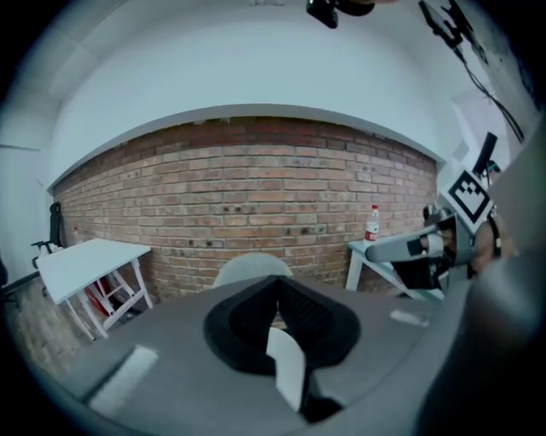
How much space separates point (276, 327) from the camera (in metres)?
0.745

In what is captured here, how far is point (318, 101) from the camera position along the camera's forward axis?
453 millimetres

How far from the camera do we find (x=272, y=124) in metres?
0.584

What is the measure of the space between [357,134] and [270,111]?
0.528m

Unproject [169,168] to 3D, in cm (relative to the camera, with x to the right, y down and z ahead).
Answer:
(-56.8, -25.5, 56.8)

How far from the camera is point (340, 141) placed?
62.2 cm

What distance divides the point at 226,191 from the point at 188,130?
1.365 ft

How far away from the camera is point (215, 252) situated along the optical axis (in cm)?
64.5

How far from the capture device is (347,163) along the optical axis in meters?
0.642

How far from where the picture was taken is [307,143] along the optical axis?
61.1 cm

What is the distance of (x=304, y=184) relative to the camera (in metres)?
0.637

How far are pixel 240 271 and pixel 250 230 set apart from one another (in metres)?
0.220

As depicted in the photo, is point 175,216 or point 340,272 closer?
point 175,216

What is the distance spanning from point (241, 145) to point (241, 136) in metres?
0.047

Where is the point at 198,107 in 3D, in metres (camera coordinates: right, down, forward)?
(-0.328, -0.469, 0.417)

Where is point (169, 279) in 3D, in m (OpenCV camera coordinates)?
(-0.672, 0.422, 0.646)

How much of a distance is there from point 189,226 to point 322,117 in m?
0.880

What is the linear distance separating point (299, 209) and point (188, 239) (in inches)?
24.46

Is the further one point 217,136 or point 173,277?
point 173,277

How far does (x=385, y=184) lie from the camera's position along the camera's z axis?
0.680m

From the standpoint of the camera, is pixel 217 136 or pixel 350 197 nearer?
pixel 217 136
